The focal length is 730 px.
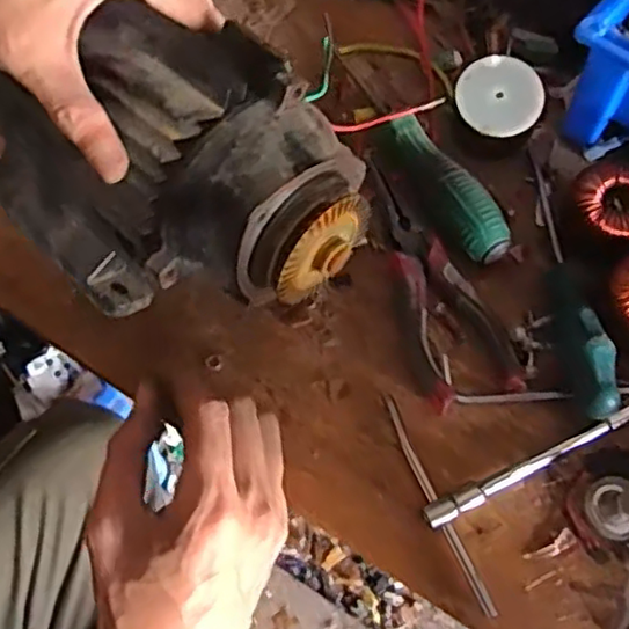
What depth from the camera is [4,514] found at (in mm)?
539

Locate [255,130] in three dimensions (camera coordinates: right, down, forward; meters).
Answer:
(-0.024, -0.077, 0.301)

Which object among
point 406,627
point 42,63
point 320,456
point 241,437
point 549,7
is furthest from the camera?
point 406,627

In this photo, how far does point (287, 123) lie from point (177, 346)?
152mm

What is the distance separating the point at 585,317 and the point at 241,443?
0.19m

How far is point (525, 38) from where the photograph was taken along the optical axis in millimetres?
486

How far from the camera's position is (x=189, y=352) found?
404mm

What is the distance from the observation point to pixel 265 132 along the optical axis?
0.30 metres

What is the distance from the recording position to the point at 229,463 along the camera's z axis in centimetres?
32.3

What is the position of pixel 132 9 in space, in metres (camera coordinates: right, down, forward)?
(-0.080, -0.135, 0.320)

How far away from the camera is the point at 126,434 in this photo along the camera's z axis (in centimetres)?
34.6

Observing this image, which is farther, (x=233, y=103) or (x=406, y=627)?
(x=406, y=627)

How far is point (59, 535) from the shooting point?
21.98 inches

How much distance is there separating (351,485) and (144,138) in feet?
0.64

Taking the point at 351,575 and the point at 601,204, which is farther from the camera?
the point at 351,575

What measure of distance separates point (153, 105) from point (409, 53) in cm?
25.3

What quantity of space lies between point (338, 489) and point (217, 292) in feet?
0.41

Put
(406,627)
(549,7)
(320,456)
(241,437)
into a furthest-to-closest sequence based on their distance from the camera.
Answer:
(406,627), (549,7), (320,456), (241,437)

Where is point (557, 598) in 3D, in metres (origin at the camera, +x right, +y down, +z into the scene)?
(0.116, 0.134, 0.346)

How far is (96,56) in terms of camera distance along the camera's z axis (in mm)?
311

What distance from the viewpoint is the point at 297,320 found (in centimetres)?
41.0

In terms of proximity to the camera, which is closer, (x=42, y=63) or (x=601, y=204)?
(x=42, y=63)

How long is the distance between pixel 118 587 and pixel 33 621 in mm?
262
